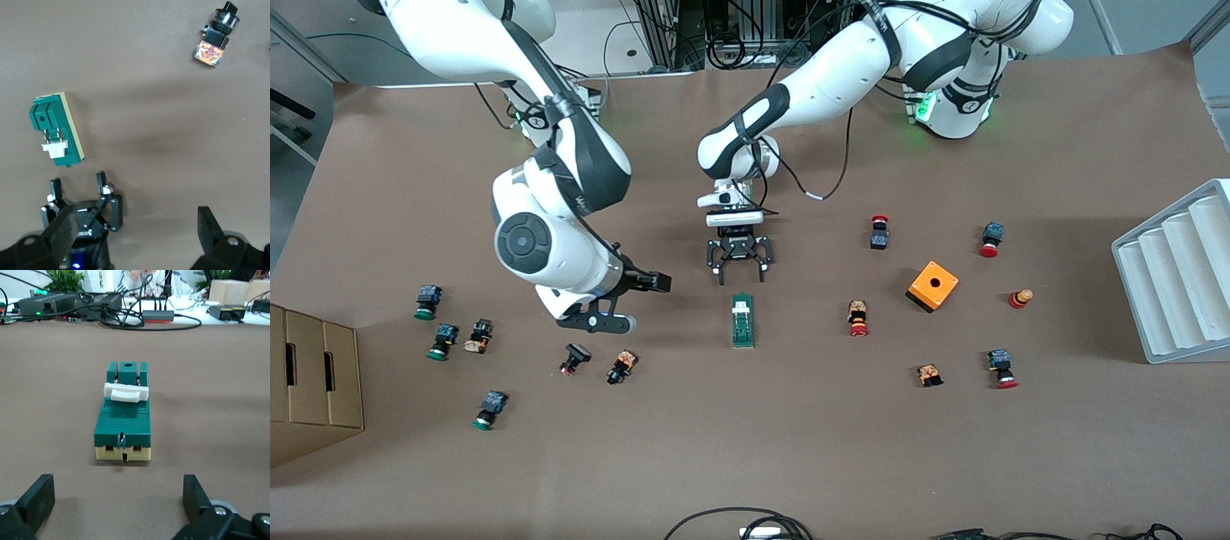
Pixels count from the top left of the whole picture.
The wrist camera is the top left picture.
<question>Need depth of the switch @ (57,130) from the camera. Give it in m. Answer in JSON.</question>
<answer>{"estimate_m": 0.352}</answer>
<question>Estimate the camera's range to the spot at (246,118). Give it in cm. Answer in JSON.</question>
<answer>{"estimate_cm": 32.9}</answer>
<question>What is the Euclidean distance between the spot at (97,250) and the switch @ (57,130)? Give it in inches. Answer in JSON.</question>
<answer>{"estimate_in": 7.8}</answer>
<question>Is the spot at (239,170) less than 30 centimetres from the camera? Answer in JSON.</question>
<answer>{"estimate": false}</answer>
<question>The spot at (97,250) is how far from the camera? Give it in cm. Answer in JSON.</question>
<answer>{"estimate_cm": 34.0}</answer>
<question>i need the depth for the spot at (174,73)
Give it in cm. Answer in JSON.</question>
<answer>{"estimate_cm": 32.5}</answer>
